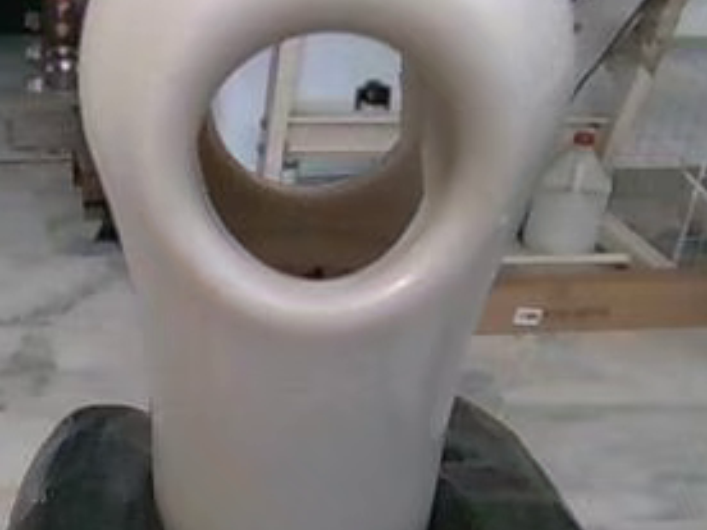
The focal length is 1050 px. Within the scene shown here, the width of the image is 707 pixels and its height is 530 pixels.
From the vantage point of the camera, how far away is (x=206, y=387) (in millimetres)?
66

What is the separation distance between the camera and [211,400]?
0.216ft

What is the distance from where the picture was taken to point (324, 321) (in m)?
0.06

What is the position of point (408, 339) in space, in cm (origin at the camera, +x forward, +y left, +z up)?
(6.5, -0.3, -0.5)

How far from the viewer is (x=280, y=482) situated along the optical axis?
6.7 cm

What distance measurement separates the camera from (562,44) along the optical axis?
72mm

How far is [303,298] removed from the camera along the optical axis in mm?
63

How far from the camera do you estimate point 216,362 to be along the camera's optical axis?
0.06 m

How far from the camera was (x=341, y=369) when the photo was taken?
0.208 ft

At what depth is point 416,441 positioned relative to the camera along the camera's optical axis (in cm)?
6.9
